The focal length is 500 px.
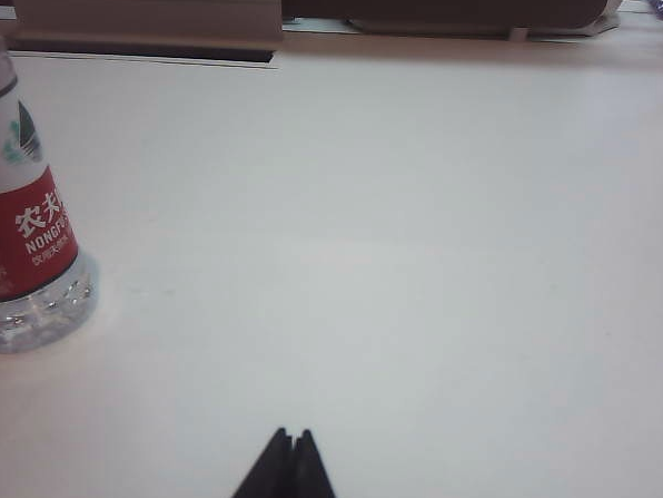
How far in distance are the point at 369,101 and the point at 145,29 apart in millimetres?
366

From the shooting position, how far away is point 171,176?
409 mm

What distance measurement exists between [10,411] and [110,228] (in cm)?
14.5

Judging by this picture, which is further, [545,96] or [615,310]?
[545,96]

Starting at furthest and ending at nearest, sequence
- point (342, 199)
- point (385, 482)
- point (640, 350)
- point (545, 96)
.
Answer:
point (545, 96) > point (342, 199) > point (640, 350) > point (385, 482)

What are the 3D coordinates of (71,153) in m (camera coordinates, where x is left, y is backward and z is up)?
(0.221, -0.439, 0.081)

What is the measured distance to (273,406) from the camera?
23.7 centimetres

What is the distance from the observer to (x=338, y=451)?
0.718ft

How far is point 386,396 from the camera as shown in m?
0.242

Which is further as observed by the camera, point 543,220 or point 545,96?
point 545,96

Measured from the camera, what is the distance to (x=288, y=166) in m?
0.424

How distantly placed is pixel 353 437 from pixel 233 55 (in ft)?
1.828

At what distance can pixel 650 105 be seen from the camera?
0.534m

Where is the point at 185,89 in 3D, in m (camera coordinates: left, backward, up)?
(0.159, -0.557, 0.173)

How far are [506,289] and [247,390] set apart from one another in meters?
0.164

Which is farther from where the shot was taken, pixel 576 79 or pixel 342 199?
pixel 576 79

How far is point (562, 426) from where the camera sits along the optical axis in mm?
229

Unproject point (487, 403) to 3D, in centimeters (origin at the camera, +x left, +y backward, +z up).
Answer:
(-7.4, -23.9, -7.3)

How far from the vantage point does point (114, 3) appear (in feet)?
2.240

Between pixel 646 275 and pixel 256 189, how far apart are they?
0.902 feet

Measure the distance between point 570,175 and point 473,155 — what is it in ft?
0.262

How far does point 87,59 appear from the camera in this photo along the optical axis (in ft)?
2.071

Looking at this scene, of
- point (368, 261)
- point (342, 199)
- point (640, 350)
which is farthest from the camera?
point (342, 199)
